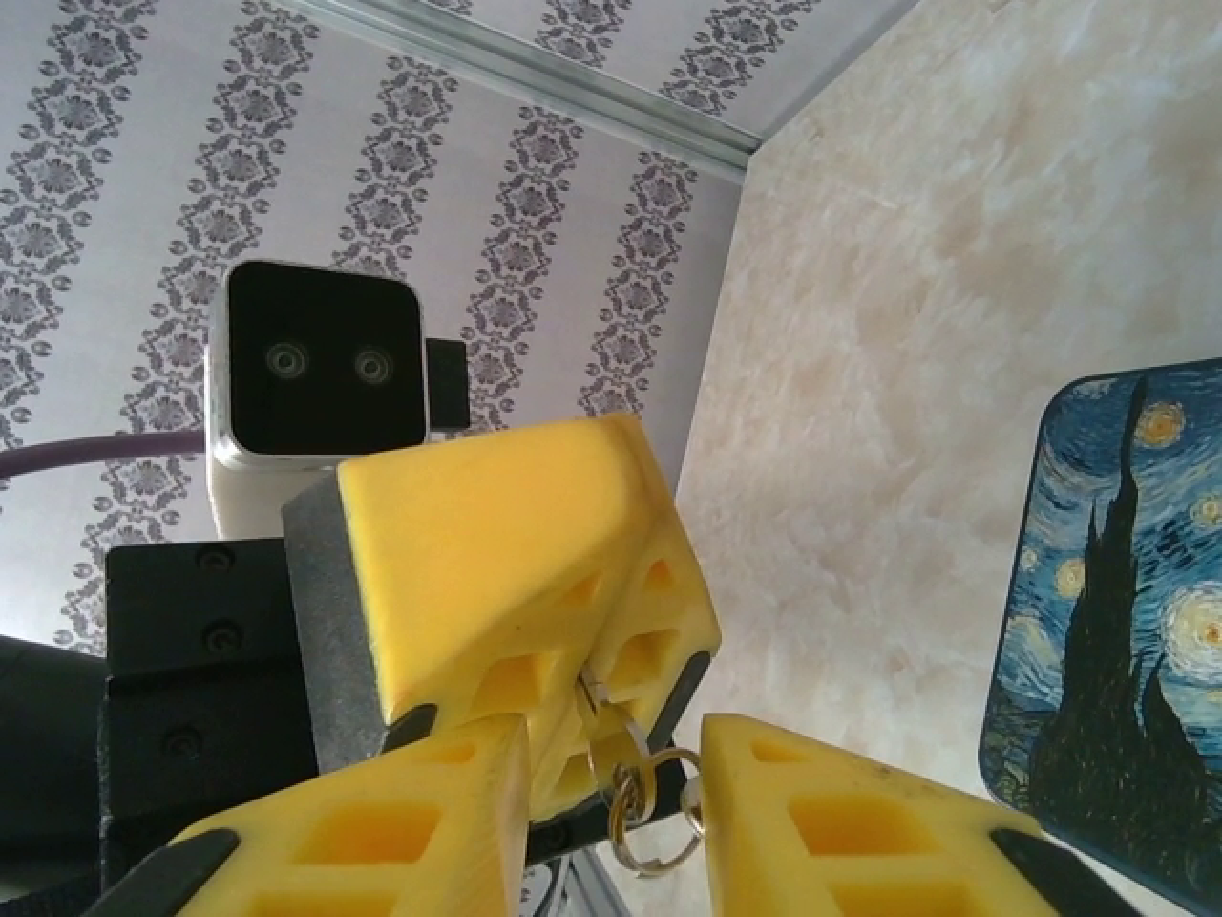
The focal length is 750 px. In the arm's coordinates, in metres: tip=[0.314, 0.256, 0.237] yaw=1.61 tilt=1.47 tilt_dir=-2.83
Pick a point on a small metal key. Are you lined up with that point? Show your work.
Small metal key: pixel (615, 723)
Spot straight below the gripper: (616, 750)
Error right in the picture ≈ -0.009 m
Error up in the picture ≈ 0.008 m
Picture right, in the arm's axes = (cos(yaw), sin(yaw)) = (cos(1.61), sin(1.61)) = (-0.039, 0.999)
Picture up, in the arm's axes = (-sin(yaw), cos(yaw)) = (-0.999, -0.039)
Move = error right * picture right + error up * picture up = -0.009 * (-0.039, 0.999) + 0.008 * (-0.999, -0.039) = (-0.008, -0.009) m
New position = tip + move = (0.314, 0.256) + (-0.008, -0.009) = (0.306, 0.247) m
Distance to move = sqrt((-0.008)^2 + (-0.009)^2) = 0.012 m
Lined up (within 0.02 m)? 0.012 < 0.02, so yes
